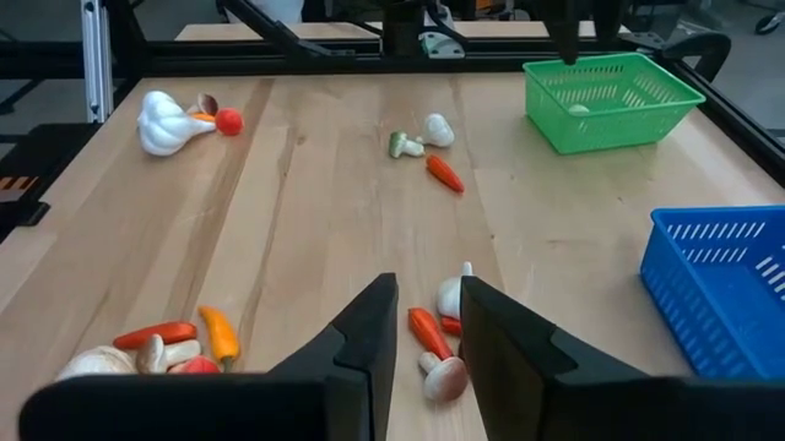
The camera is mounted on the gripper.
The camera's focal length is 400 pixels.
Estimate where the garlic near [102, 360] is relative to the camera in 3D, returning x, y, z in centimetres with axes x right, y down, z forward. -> (-16.6, 7.9, 22.5)
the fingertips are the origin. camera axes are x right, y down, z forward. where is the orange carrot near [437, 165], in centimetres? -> (3.3, -7.4, 28.5)
